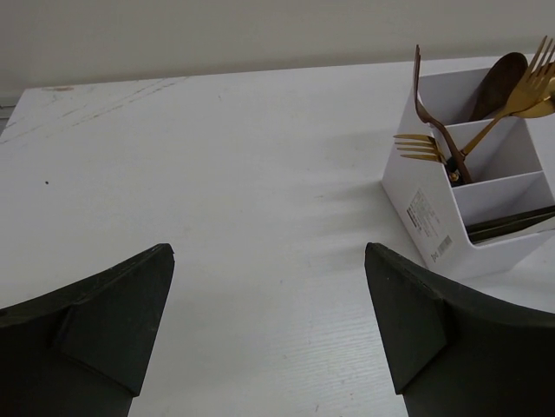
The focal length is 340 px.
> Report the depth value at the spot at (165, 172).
about 0.409 m
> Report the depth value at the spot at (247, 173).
about 0.410 m
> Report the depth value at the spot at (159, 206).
about 0.378 m
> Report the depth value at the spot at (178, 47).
about 0.505 m
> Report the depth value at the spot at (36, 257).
about 0.337 m
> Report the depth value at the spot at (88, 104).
about 0.485 m
